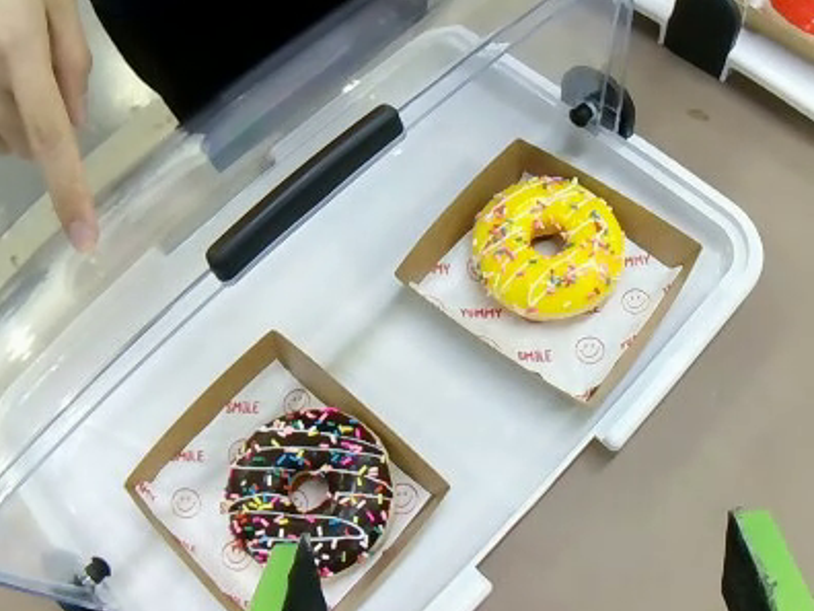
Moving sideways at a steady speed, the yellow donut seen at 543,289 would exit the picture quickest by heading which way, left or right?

right

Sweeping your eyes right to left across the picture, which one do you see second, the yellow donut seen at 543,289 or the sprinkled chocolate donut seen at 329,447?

the sprinkled chocolate donut

